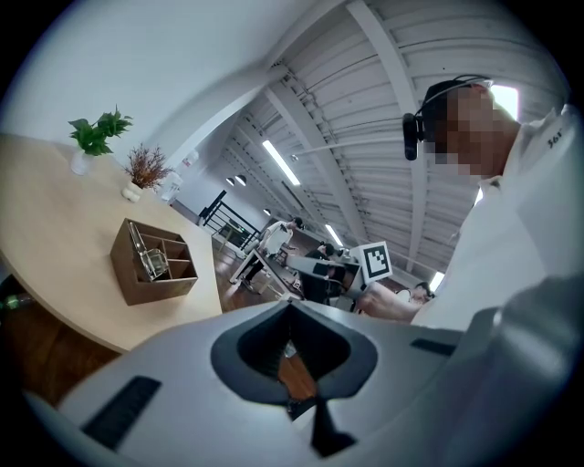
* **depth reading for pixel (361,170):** 218 cm
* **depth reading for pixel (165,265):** 24 cm
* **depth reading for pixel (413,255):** 262 cm
